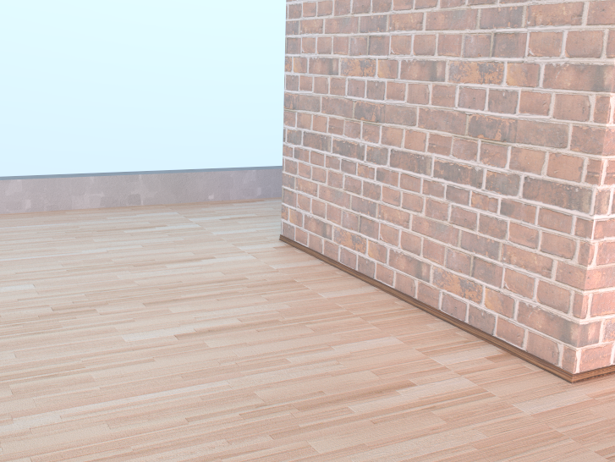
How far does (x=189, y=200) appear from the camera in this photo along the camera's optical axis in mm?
3461

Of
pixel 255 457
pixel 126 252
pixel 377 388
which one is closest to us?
pixel 255 457

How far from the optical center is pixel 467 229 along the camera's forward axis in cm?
185

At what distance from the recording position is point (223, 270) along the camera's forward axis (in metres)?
2.36

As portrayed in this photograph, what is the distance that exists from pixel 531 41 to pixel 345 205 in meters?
0.88

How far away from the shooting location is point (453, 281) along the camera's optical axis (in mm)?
1917

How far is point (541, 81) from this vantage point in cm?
161

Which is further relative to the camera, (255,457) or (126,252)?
(126,252)

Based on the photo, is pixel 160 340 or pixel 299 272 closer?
pixel 160 340

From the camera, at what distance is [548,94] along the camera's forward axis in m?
1.59

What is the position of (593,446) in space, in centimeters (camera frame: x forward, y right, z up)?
(131, 51, -38)

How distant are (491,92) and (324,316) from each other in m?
0.70

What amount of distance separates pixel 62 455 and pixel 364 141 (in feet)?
4.35

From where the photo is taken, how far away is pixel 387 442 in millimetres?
1303

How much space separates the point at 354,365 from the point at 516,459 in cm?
47

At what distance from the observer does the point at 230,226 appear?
299 centimetres

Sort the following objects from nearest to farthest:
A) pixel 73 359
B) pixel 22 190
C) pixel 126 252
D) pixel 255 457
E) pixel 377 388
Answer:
pixel 255 457
pixel 377 388
pixel 73 359
pixel 126 252
pixel 22 190

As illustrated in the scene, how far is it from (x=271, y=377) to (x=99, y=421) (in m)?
0.37

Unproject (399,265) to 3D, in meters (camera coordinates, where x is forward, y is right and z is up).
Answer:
(2.12, 0.26, -0.10)

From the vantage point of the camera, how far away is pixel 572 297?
1.57 metres

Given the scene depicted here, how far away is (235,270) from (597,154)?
4.00 feet

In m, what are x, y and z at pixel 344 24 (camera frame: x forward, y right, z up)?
(2.29, 0.11, 0.62)

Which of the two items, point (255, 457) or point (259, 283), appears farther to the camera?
point (259, 283)
